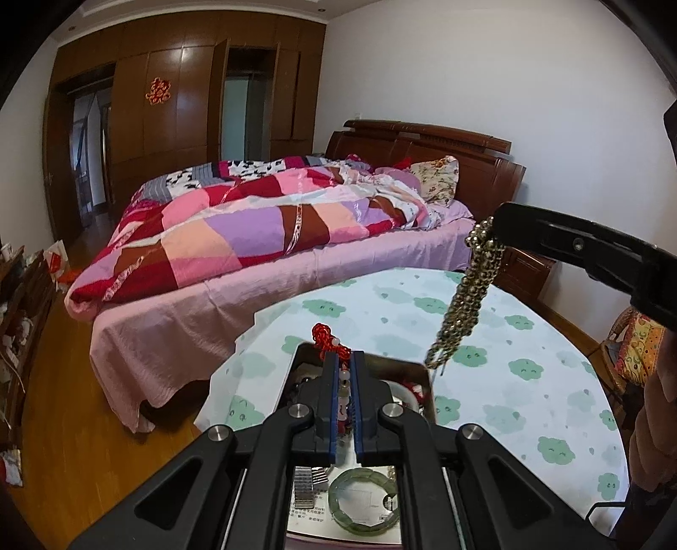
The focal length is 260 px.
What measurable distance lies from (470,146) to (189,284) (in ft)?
6.096

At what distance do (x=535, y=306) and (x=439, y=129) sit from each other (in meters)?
1.425

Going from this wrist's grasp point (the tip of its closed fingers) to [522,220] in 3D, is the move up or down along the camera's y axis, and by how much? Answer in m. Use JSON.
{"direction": "up", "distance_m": 0.062}

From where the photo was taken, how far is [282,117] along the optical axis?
8.626 ft

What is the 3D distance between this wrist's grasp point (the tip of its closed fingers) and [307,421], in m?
0.058

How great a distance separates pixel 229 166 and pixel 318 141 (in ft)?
5.908

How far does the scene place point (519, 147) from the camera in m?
1.267

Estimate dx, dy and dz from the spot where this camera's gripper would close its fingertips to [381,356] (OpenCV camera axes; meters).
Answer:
(0.044, 0.036, 0.144)

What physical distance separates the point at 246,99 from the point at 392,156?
2655mm

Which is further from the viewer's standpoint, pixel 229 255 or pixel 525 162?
pixel 525 162

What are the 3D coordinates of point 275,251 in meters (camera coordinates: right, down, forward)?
(-0.211, -0.128, 0.815)

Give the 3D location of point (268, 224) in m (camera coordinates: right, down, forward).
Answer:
(-0.238, -0.218, 0.807)

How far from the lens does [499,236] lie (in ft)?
0.297

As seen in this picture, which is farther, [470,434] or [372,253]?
[372,253]

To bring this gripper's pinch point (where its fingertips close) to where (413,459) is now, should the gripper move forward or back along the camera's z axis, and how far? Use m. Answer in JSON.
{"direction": "back", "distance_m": 0.074}

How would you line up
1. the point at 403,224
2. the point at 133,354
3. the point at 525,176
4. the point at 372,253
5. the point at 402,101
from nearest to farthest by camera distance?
1. the point at 133,354
2. the point at 372,253
3. the point at 403,224
4. the point at 525,176
5. the point at 402,101

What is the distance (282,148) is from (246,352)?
324.7 cm

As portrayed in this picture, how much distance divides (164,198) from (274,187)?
26.81 inches

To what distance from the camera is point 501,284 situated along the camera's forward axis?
1366 mm

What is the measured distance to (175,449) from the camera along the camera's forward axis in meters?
0.649

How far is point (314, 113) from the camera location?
290.3cm

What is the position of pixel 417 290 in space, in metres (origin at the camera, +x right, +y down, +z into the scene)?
(0.142, -0.002, 0.469)

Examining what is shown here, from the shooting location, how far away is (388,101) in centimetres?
201.1

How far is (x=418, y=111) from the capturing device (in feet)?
5.931

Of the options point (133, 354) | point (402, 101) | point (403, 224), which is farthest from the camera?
point (402, 101)

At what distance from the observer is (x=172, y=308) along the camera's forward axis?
0.602 metres
